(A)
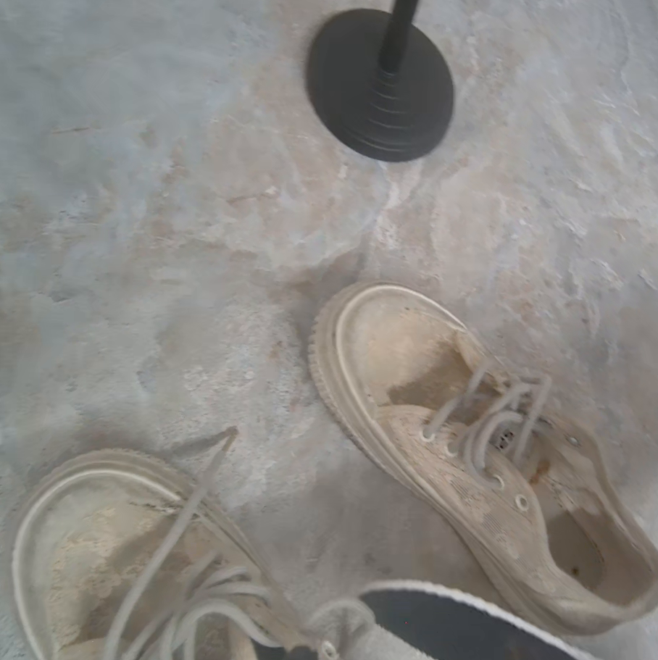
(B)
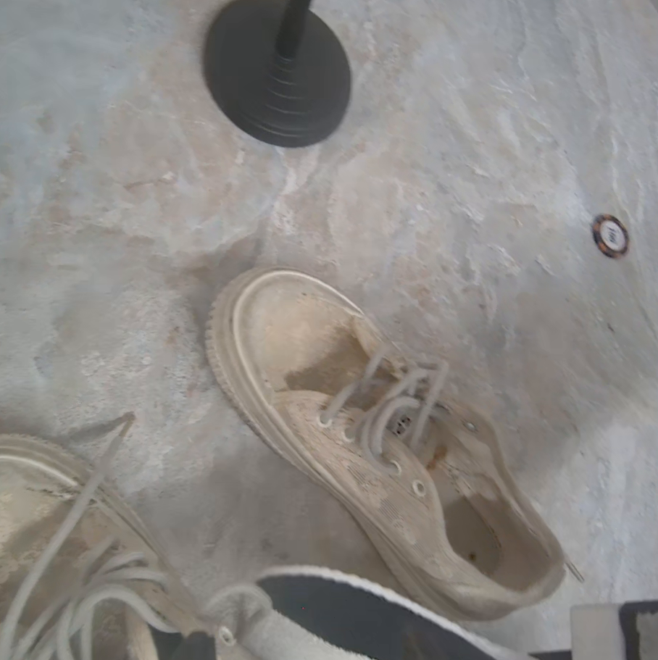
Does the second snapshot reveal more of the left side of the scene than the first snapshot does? no
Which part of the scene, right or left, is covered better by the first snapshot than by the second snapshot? left
